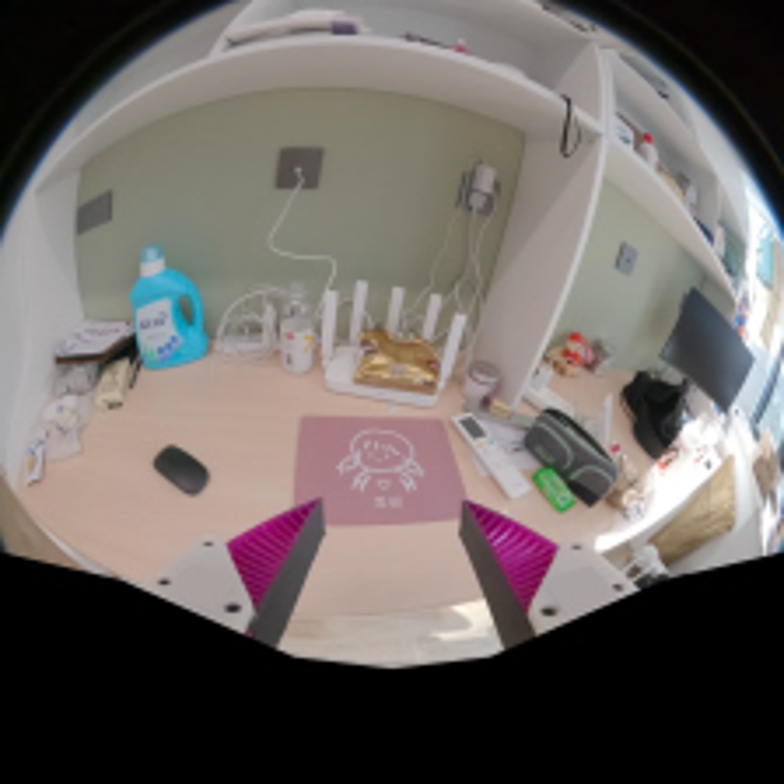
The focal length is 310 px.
From this photo, how wide is the pink mouse mat at (376, 463)? Answer in a sentence.

In reality, the pink mouse mat at (376, 463) is 0.257 m wide.

For my depth test, please say which of the dark mouse at (180, 467) and the blue bottle at (162, 309) is the farther object. Answer in a sentence.

Comparing the dark mouse at (180, 467) with the blue bottle at (162, 309), the object at greater depth is the blue bottle.

I'd like to know which is nearer the camera: the pink mouse mat at (376, 463) or the white router at (386, 393). Answer in a sentence.

From the camera's viewpoint, the closer of the pink mouse mat at (376, 463) and the white router at (386, 393) is the pink mouse mat.

